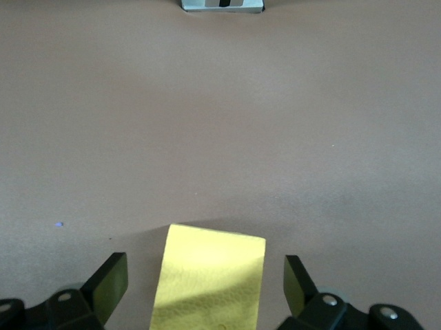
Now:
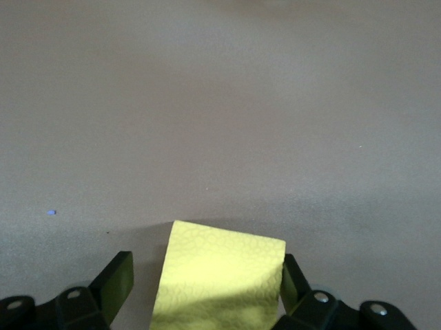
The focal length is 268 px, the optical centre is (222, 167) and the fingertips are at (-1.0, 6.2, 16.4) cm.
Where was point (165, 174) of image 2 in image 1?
[157, 183]
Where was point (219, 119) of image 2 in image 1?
[203, 130]
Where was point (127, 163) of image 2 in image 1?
[123, 176]
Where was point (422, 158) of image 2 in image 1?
[389, 152]
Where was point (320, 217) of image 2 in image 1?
[299, 212]
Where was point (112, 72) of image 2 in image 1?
[104, 94]
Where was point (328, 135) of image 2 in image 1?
[303, 137]
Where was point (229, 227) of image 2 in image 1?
[218, 227]
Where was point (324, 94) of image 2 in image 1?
[297, 100]
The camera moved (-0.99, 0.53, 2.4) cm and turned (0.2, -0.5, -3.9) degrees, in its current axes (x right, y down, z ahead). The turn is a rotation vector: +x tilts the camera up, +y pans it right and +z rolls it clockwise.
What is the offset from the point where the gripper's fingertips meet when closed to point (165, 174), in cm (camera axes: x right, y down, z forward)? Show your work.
Same point in image 1: (157, 183)
Lens distortion: small
Corrected for the turn = (157, 183) rotated by (-0.2, 0.5, 3.9) degrees = (158, 180)
Disparity in x = 158 - 165 = -7 px, too small to triangulate
Depth: about 19.8 cm
Right of the camera = (x - centre x) * depth / focal length = (165 - 222) * 19.8 / 268 = -4.2 cm
Down from the camera = (y - centre y) * depth / focal length = (174 - 167) * 19.8 / 268 = 0.5 cm
Offset = (right, down, depth) - fingertips = (-4.2, 0.5, 19.8) - (-1.0, 6.2, 16.4) = (-3.2, -5.7, 3.4) cm
Is that point where the fingertips would close? no
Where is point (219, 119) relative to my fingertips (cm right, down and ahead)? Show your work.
Same point in image 1: (203, 130)
Lens distortion: small
Corrected for the turn = (203, 130) rotated by (-0.2, 0.5, 3.9) degrees = (208, 130)
Disparity in x = 208 - 219 = -11 px
Pixels from centre = 208 - 222 = -14 px
Depth = (focal length * move right - pixels from centre * move ahead) / disparity = (268 * (-0.99) - (-14) * 2.4) / (-11) = (-265.32 - (-33.6)) / (-11) = -231.72 / (-11) = 21.1 cm
Right of the camera = (x - centre x) * depth / focal length = (219 - 222) * 21.1 / 268 = -0.2 cm
Down from the camera = (y - centre y) * depth / focal length = (119 - 167) * 21.1 / 268 = -3.8 cm
Offset = (right, down, depth) - fingertips = (-0.2, -3.8, 21.1) - (-1.0, 6.2, 16.4) = (0.8, -10.0, 4.7) cm
Is that point where the fingertips would close? no
